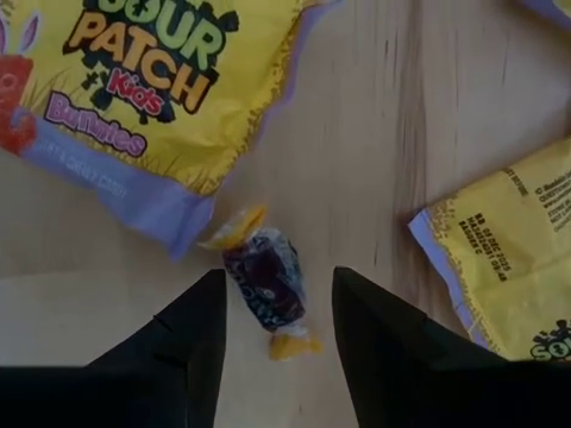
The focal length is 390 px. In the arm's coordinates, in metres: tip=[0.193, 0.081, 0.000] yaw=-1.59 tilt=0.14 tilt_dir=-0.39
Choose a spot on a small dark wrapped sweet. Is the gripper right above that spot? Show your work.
Small dark wrapped sweet: at (265, 282)
Spot straight below the gripper: (271, 281)
Gap right in the picture ≈ -0.002 m
Gap up in the picture ≈ 0.001 m
Picture right, in the arm's axes = (cos(yaw), sin(yaw)) = (cos(-1.59), sin(-1.59)) = (-0.019, -1.000)
Picture up, in the arm's axes = (-sin(yaw), cos(yaw)) = (1.000, -0.019)
Move = gap right × picture right + gap up × picture up = -0.002 × (-0.019, -1.000) + 0.001 × (1.000, -0.019) = (0.001, 0.002) m
Target = tip + move = (0.193, 0.081) + (0.001, 0.002) = (0.194, 0.083) m
Length of the move = √(0.001² + 0.002²) = 0.002 m
Lined up (within 0.02 m)? 0.002 < 0.02, so yes
